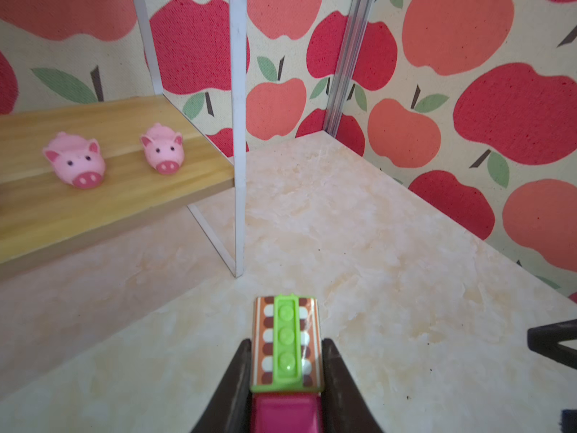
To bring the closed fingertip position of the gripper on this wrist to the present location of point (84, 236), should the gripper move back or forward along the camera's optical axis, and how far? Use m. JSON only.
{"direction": "forward", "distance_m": 0.069}

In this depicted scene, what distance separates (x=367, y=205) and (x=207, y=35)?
0.405 meters

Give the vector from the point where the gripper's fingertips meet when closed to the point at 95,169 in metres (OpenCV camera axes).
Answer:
(-0.146, -0.083, 0.088)

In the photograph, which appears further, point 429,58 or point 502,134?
point 429,58

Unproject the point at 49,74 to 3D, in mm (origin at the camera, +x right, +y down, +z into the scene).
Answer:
(-310, -173, 308)

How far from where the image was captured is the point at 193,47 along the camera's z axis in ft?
1.307

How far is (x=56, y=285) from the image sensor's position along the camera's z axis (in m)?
0.296

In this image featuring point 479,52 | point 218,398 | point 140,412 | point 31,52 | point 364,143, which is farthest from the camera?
point 364,143

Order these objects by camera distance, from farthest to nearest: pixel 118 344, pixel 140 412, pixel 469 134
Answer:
pixel 469 134
pixel 118 344
pixel 140 412

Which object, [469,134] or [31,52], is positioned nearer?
[31,52]

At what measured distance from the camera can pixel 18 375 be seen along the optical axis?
23.5 centimetres

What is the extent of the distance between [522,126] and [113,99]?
0.675m

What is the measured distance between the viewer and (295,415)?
74 millimetres

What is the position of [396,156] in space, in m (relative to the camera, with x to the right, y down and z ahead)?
(0.273, -0.142, 0.613)

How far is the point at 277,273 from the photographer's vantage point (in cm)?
35.4

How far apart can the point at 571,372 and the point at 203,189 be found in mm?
498

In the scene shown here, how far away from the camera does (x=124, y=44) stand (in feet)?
1.116

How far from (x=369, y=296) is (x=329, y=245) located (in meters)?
0.094

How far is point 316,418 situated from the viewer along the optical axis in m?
0.075

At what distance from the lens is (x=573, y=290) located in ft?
1.466

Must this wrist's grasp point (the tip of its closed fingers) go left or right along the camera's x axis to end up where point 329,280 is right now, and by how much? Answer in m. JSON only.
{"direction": "right", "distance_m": 0.062}

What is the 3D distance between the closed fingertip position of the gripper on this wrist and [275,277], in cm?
25.7

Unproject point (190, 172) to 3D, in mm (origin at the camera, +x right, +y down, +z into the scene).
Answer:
(-89, -38, 219)

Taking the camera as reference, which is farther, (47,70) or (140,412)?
(47,70)

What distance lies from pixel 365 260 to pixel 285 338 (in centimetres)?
33.3

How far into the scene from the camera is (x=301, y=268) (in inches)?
14.42

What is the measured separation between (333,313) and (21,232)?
30.8 cm
